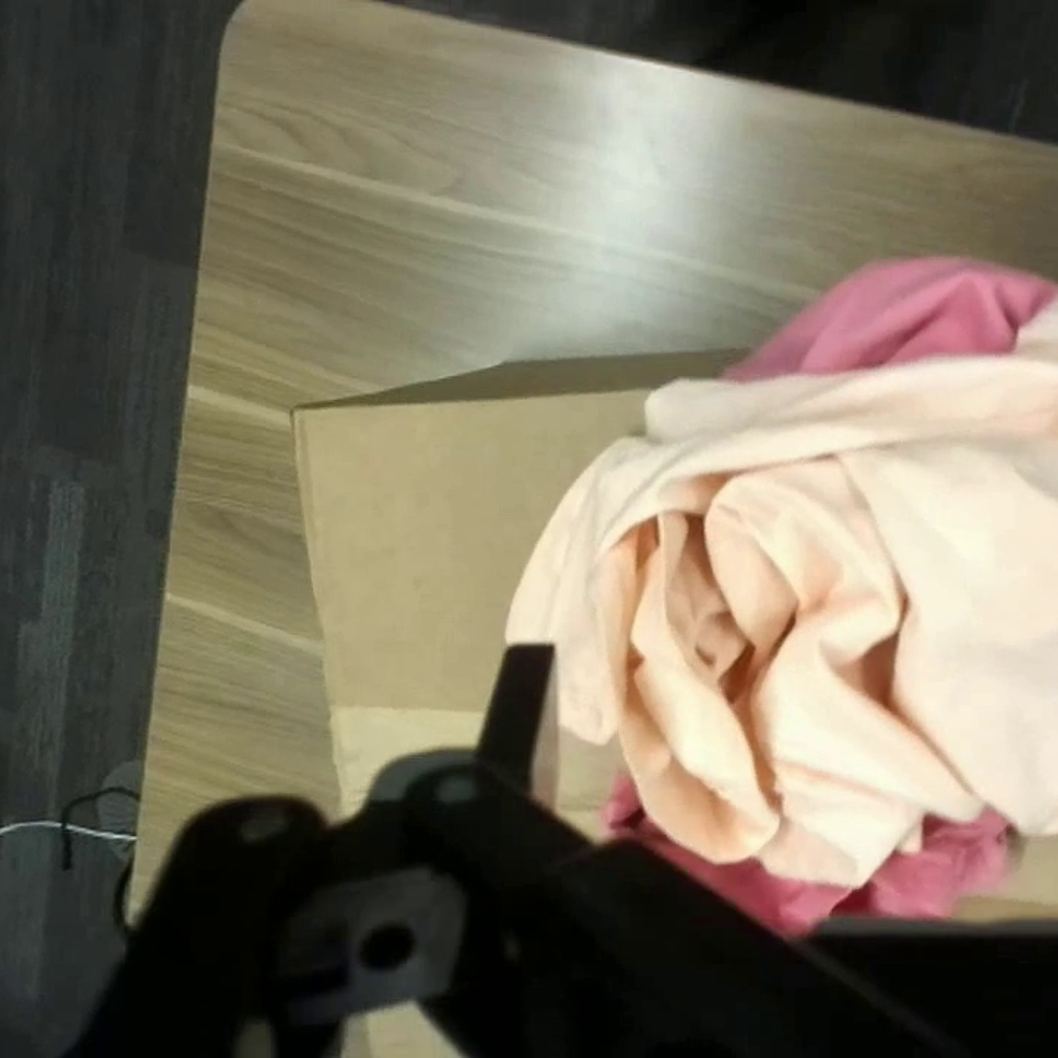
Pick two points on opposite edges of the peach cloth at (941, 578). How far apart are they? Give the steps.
Real span ≈ 15.1 cm
Endpoints: (887, 367), (1002, 817)
Span in pixels = √((1002 - 887)² + (817 - 367)²) = 464 px
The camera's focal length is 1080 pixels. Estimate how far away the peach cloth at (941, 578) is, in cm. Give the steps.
Depth = focal length × real span / span in pixels = 1080 × 15.1 / 464 = 35.1 cm
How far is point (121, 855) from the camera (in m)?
1.828
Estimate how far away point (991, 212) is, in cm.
62.2
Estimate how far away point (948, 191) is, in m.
0.625
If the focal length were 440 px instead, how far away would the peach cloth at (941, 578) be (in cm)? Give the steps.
Depth = focal length × real span / span in pixels = 440 × 15.1 / 464 = 14.3 cm
